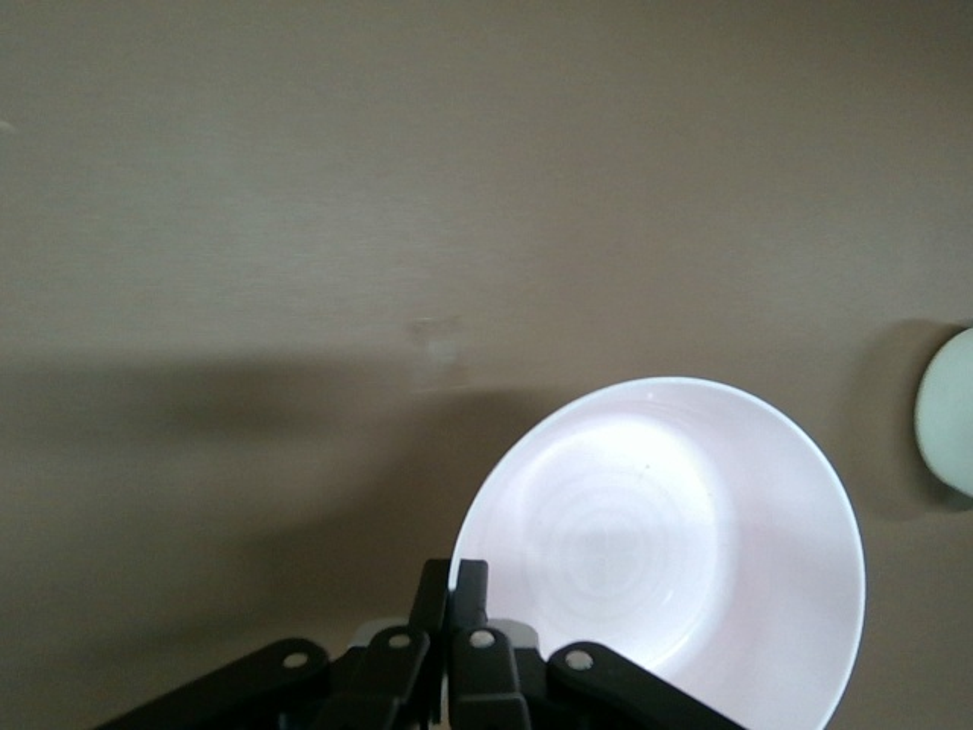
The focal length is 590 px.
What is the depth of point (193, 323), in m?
0.212
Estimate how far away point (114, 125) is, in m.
0.199
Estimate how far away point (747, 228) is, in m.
0.291
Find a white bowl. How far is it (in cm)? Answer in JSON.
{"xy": [666, 523], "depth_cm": 19.6}
